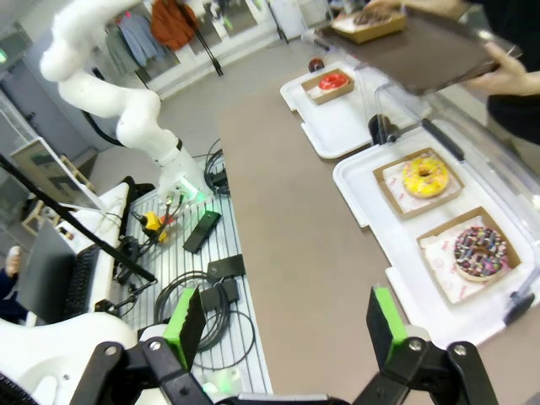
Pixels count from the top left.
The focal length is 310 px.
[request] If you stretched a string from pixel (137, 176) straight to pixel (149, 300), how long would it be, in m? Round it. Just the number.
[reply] 2.39
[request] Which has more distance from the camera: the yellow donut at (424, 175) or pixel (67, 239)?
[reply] pixel (67, 239)
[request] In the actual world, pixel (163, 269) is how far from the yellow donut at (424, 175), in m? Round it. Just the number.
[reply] 0.79
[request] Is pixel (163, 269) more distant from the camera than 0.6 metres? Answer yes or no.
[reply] Yes
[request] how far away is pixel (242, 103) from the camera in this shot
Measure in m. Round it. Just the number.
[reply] 1.08
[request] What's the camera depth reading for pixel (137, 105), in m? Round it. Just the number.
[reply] 0.84
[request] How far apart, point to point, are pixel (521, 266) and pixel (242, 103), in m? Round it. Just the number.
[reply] 1.00
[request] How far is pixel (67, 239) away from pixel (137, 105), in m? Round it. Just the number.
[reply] 0.78
